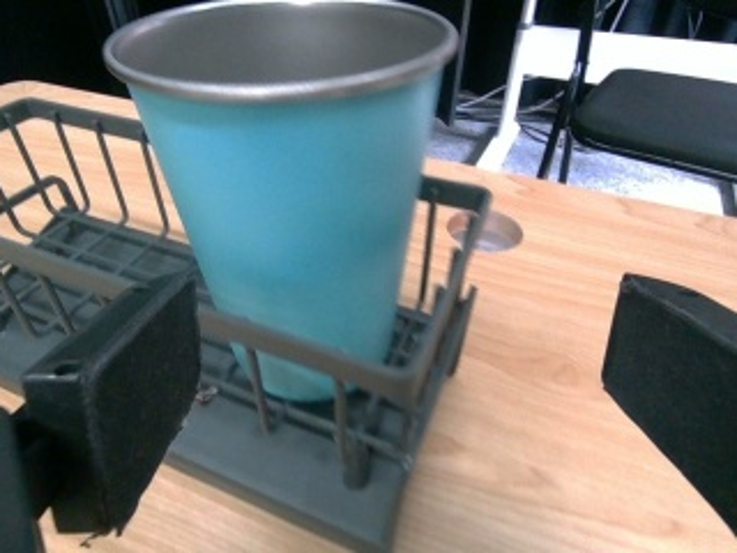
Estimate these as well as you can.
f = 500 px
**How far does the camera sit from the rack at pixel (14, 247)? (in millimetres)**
Maybe 149 millimetres.

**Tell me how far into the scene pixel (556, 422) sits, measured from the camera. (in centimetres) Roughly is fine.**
I'd say 22 centimetres.

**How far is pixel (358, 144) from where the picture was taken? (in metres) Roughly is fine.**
It's about 0.11 metres away.

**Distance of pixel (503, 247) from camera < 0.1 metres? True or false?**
False.

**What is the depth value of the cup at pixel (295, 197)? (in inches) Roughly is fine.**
Approximately 4 inches.

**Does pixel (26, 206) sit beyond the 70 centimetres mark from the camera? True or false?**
False.

